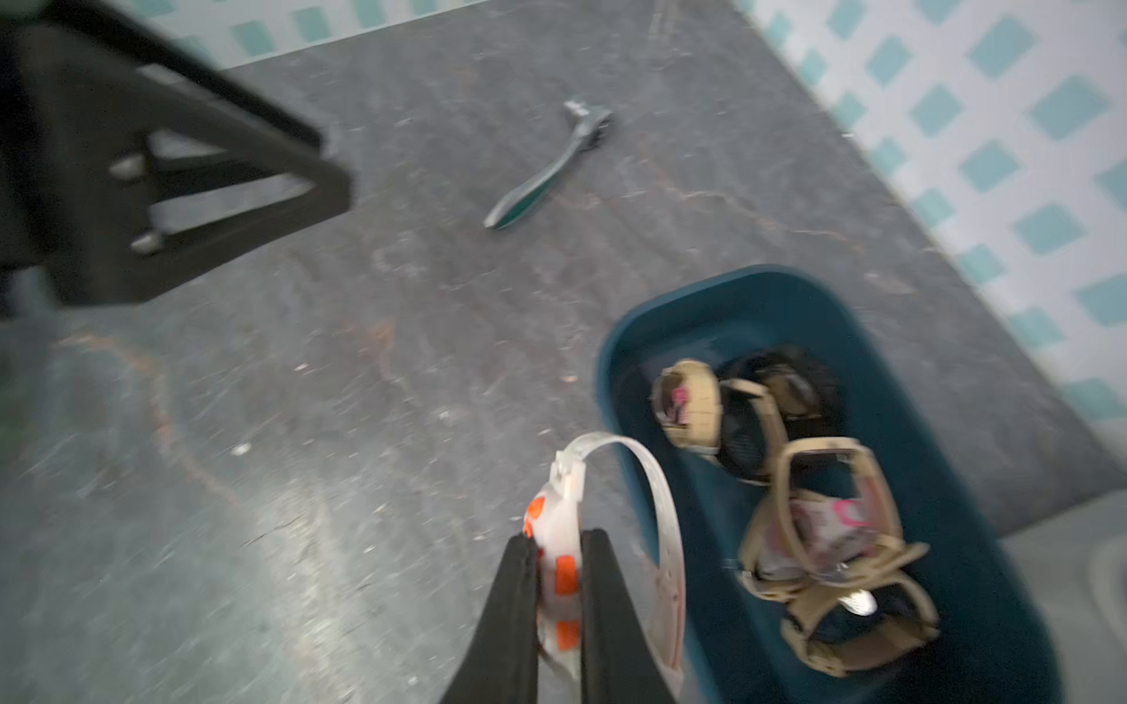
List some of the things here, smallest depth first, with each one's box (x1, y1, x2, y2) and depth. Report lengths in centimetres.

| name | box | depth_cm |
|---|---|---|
| beige strap loop | [771, 437, 928, 588] | 19.6 |
| dark teal plastic bin | [597, 266, 1061, 704] | 20.2 |
| beige strap loop | [781, 570, 939, 677] | 22.1 |
| beige strap loop | [650, 359, 723, 456] | 22.6 |
| beige strap loop | [738, 497, 811, 603] | 24.0 |
| beige strap loop | [719, 378, 788, 486] | 25.4 |

